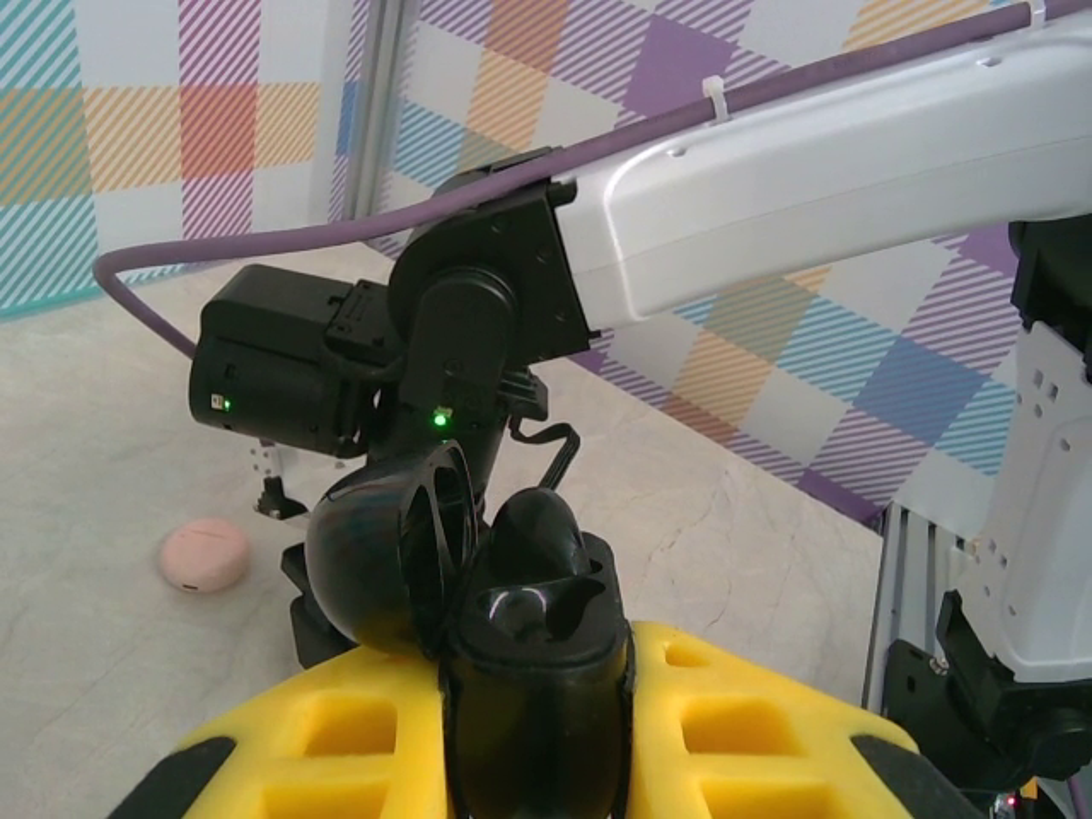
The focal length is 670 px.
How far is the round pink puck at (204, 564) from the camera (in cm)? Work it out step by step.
Physical size ≈ 4.6 cm
Endpoints: (204, 519), (204, 591)
Size in pixels = 591 - 519 = 72 px
Distance from the camera = focal length * physical size / size in pixels = 670 * 4.6 / 72 = 42.8 cm
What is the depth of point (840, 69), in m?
0.214
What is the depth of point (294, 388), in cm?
26.1
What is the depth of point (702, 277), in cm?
22.7
